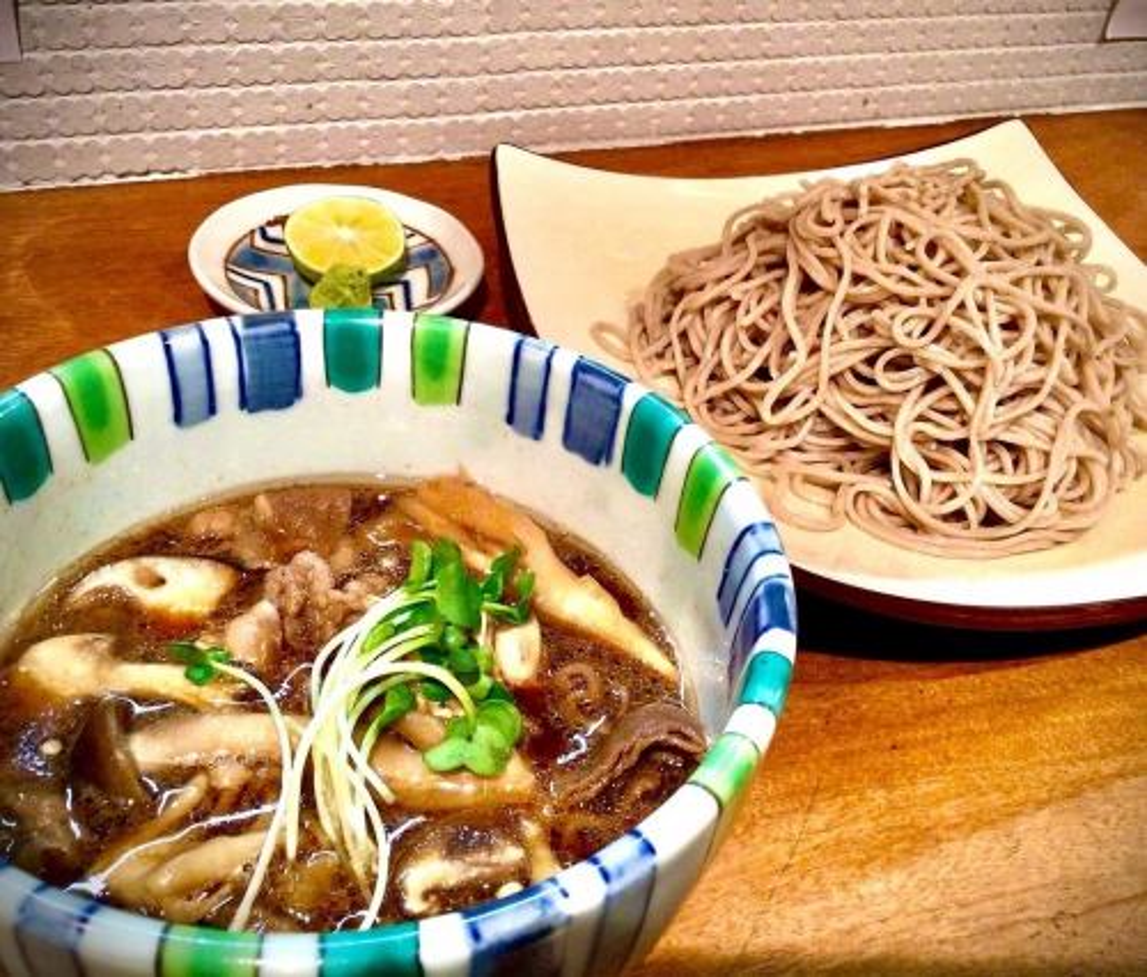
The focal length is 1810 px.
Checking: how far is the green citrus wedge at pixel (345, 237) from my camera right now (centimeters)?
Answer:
55.0 centimeters
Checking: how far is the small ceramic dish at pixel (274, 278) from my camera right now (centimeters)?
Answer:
54.8 centimeters
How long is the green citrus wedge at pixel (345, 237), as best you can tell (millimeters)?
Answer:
37 millimeters
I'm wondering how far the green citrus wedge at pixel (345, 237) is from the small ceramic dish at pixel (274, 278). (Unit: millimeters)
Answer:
25 millimeters
